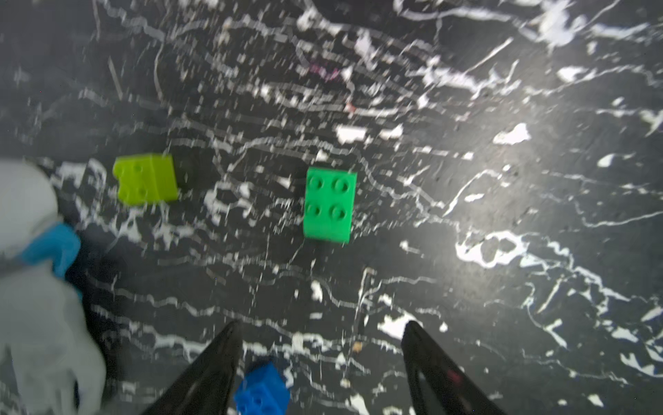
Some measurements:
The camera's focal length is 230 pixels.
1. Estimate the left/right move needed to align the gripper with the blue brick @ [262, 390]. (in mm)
left 48
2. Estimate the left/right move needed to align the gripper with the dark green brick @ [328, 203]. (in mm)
right 3
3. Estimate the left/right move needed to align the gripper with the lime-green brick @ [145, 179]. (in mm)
left 129
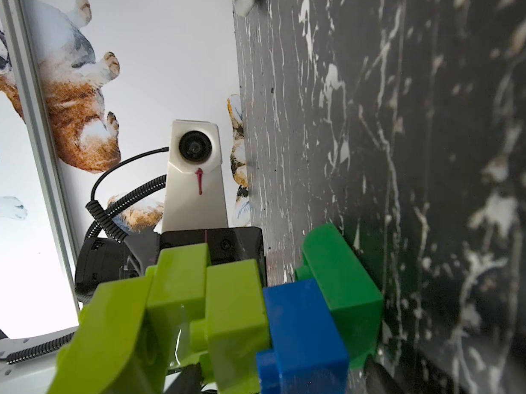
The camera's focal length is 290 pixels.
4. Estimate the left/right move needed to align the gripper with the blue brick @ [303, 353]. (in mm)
right 5
